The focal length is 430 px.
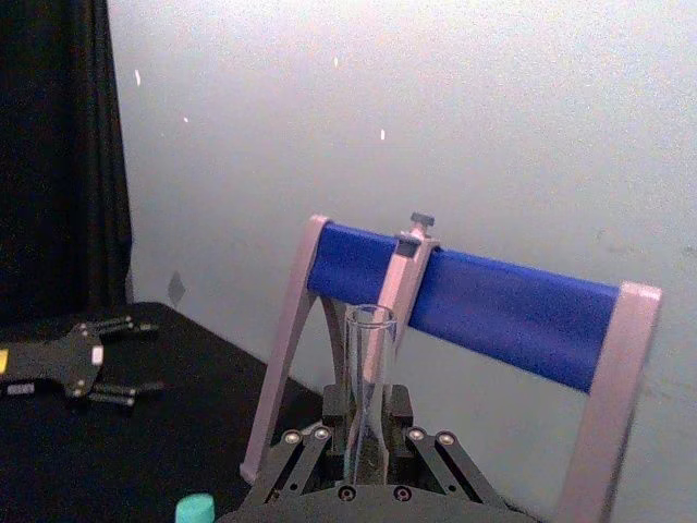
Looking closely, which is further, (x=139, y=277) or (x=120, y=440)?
(x=139, y=277)

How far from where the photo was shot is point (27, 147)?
84.0 centimetres

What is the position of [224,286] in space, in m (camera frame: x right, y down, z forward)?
(-0.213, 0.043, 0.753)

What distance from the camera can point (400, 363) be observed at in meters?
0.519

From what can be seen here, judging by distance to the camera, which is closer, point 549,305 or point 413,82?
point 549,305

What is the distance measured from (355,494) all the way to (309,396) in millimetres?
531

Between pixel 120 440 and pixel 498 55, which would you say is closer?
pixel 498 55

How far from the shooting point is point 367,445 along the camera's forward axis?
0.464 feet

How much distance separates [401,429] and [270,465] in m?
0.044

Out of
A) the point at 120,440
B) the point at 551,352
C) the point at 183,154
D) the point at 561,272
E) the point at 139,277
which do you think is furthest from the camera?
the point at 139,277

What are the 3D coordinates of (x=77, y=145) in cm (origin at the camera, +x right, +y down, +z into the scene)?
(-56.7, -24.6, 89.9)

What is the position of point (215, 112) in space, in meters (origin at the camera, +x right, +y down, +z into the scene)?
(-0.215, -0.245, 0.701)

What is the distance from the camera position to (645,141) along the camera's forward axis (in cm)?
33.0

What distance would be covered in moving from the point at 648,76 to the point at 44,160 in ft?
3.297

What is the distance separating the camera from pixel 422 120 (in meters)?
0.455

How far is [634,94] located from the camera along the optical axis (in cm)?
33.1

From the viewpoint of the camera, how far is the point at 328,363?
0.606 metres

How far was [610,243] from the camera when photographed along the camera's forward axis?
355mm

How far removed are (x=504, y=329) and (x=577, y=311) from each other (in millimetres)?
49

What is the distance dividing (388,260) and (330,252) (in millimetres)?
68

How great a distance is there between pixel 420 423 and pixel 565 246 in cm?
26.4

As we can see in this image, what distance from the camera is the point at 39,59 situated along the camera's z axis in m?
0.830

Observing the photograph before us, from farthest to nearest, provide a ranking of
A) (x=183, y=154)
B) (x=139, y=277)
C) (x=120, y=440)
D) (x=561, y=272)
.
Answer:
(x=139, y=277) → (x=183, y=154) → (x=120, y=440) → (x=561, y=272)
